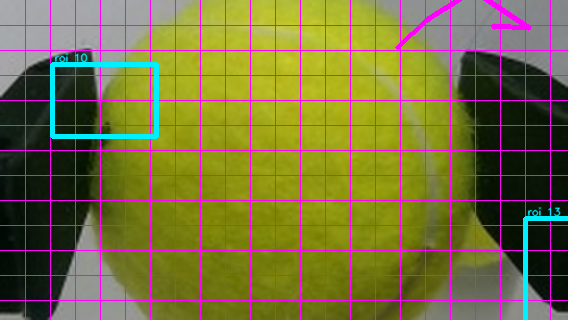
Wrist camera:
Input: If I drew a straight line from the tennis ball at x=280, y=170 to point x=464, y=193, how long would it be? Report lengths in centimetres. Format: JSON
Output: {"answer_cm": 3.2}
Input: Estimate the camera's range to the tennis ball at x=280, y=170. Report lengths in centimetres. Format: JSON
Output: {"answer_cm": 6.3}
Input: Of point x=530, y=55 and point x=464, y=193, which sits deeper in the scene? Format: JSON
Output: {"answer": "point x=530, y=55"}
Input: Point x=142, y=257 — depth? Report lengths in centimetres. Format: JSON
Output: {"answer_cm": 7.1}
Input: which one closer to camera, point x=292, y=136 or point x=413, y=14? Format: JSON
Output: {"answer": "point x=292, y=136"}
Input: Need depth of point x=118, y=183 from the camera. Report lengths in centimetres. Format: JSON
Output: {"answer_cm": 7.2}
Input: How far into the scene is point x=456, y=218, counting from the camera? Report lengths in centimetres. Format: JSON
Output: {"answer_cm": 7.9}
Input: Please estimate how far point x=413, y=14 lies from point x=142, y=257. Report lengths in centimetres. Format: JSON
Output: {"answer_cm": 30.2}
